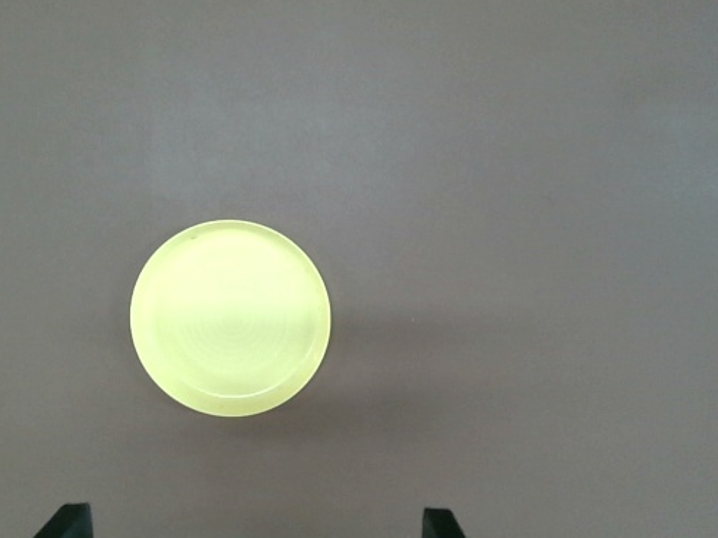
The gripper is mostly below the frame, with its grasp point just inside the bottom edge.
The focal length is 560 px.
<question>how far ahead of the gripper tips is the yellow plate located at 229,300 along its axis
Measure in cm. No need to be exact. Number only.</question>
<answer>37</answer>
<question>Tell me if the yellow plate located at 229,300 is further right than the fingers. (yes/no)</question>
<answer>No</answer>
